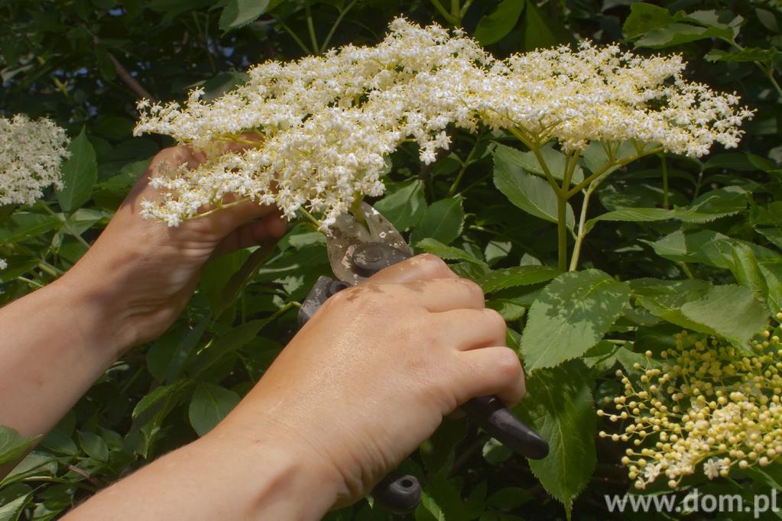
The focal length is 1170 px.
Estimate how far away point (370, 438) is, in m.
0.60
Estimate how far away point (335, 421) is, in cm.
59.6
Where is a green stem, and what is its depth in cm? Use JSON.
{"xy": [607, 169], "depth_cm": 72.7}
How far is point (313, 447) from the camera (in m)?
0.59
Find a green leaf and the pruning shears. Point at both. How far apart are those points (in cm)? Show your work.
Green leaf: at (715, 313), depth ≈ 63.0 cm
Pruning shears: at (364, 263), depth ≈ 70.9 cm
Offset in the image plane ≈ 19.2 cm
Depth offset = 70.9 − 63.0 = 7.9 cm
Straight-line distance = √(offset in the image plane² + depth offset²) = √(19.2² + 7.9²) = 20.8 cm
